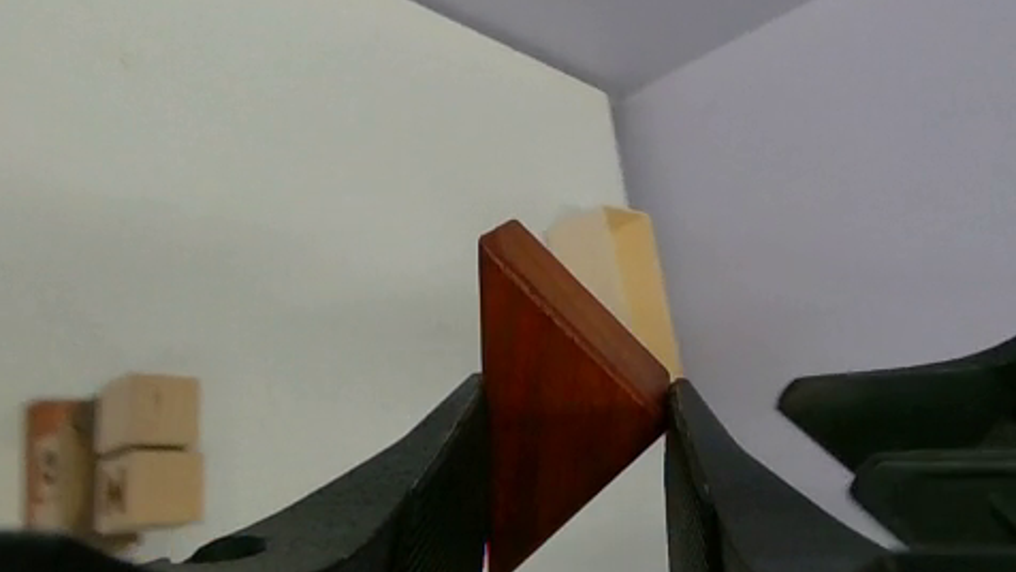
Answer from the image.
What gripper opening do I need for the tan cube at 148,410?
Somewhere near 4.1 centimeters.
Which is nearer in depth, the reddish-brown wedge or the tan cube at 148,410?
The closer one is the reddish-brown wedge.
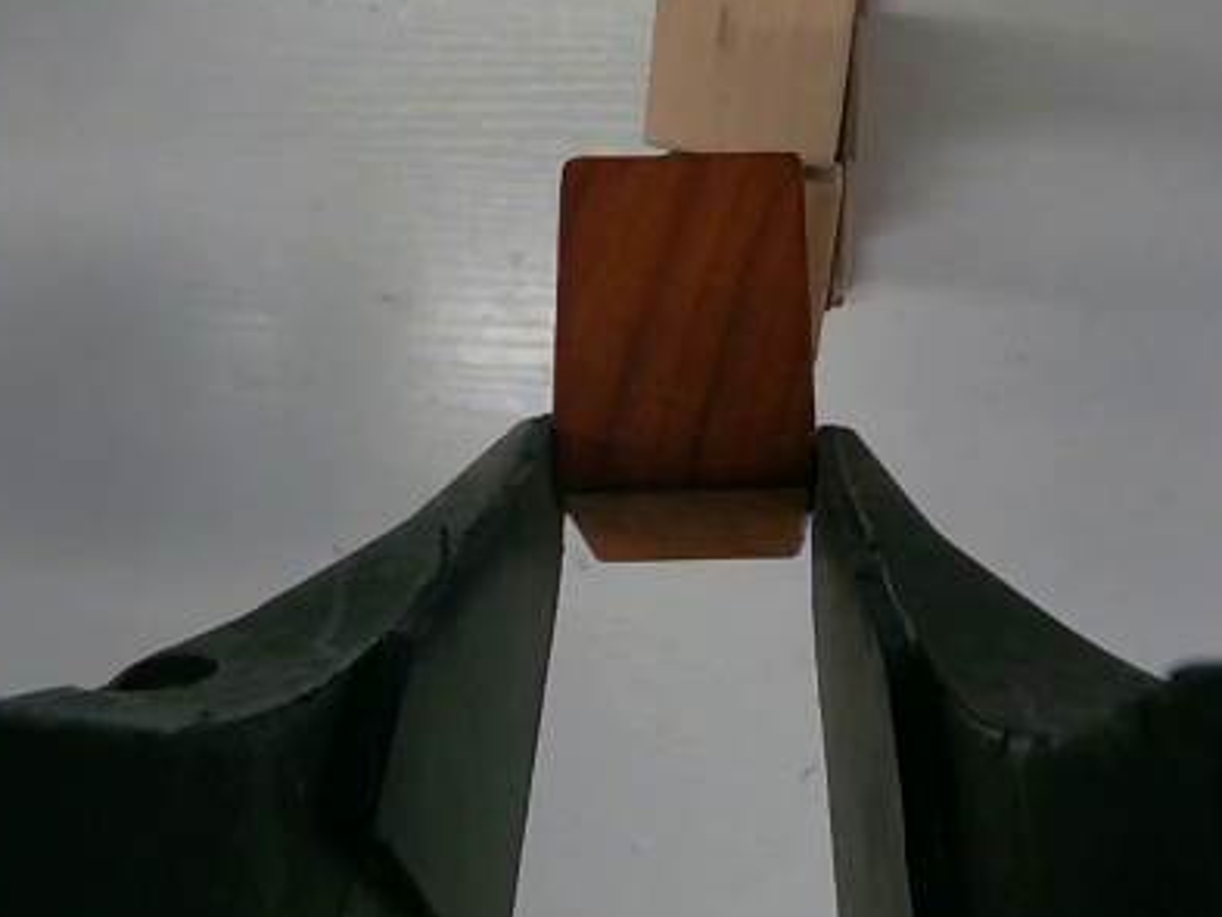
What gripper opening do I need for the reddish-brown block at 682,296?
Somewhere near 2.9 centimeters.
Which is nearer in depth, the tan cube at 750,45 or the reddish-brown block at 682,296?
The closer one is the reddish-brown block.
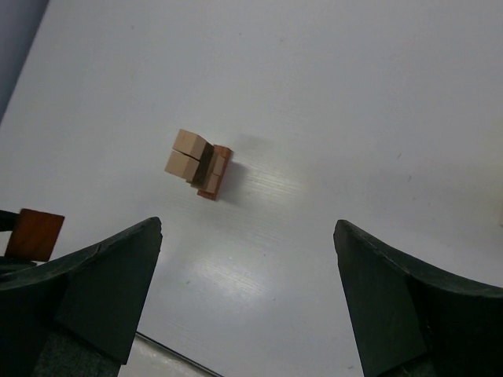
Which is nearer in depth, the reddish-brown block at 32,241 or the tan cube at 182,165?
The closer one is the reddish-brown block.
